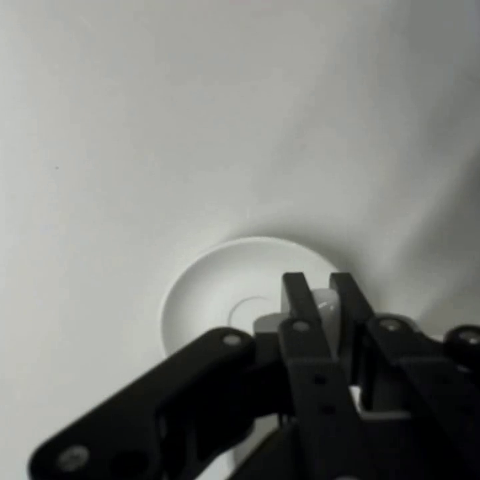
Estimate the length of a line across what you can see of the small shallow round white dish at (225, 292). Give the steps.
Physical size ≈ 10.5 cm
Edges: (161, 333), (304, 246)
Apparent size = √((304 − 161)² + (333 − 246)²) = 167 px
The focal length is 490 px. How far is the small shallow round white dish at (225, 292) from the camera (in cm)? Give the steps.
Distance = focal length × physical size / apparent size = 490 × 10.5 / 167 = 30.8 cm
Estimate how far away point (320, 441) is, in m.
0.079
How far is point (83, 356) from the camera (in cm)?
32.2
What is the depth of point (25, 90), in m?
0.267
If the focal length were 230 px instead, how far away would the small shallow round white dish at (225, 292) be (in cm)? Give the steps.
Distance = focal length × physical size / apparent size = 230 × 10.5 / 167 = 14.5 cm
